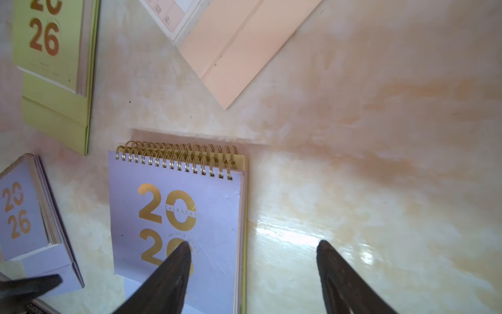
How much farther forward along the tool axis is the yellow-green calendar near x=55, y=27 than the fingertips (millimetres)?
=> 192 mm
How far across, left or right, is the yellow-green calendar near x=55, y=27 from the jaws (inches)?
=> left: 10 in
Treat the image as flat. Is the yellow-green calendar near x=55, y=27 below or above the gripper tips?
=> above
